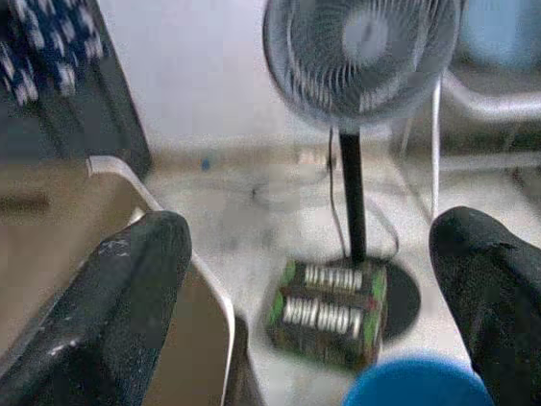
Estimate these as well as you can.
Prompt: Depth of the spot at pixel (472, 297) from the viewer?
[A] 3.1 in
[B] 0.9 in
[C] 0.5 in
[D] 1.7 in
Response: A

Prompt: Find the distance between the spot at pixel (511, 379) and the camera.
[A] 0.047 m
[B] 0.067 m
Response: B

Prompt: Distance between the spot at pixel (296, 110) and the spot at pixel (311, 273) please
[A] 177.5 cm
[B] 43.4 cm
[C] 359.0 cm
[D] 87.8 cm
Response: B

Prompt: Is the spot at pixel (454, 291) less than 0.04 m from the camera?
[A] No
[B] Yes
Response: A

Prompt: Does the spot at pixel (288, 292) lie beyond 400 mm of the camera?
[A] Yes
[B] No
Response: A

